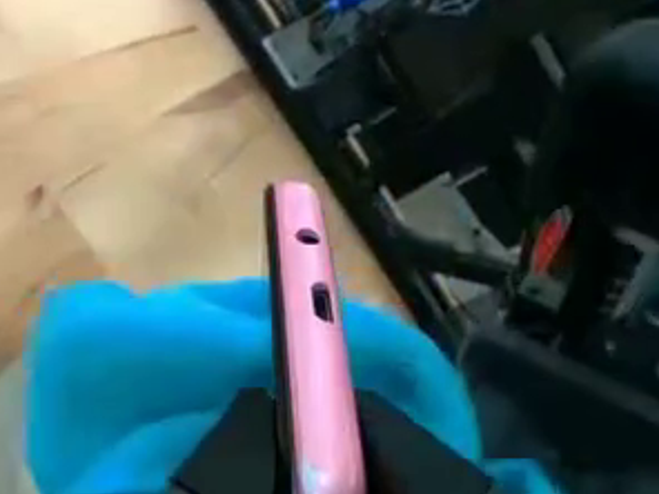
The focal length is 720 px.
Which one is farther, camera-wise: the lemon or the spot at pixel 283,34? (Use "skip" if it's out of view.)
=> skip
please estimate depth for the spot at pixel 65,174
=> 352 mm
